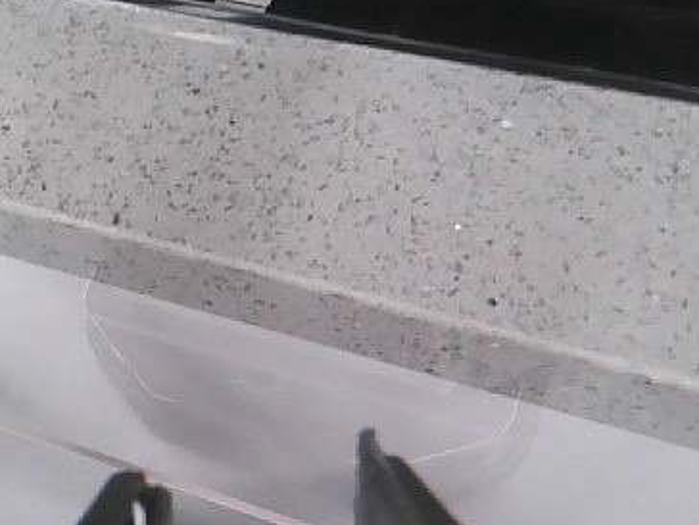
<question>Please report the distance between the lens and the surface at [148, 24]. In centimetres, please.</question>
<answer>31.4</answer>
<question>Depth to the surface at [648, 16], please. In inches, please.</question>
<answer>11.8</answer>
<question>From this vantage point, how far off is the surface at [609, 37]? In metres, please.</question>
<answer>0.296</answer>
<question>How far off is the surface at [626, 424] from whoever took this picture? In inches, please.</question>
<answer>10.4</answer>
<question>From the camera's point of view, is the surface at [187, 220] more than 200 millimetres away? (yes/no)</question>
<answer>Yes</answer>
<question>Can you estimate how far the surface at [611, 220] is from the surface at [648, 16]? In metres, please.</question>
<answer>0.071</answer>
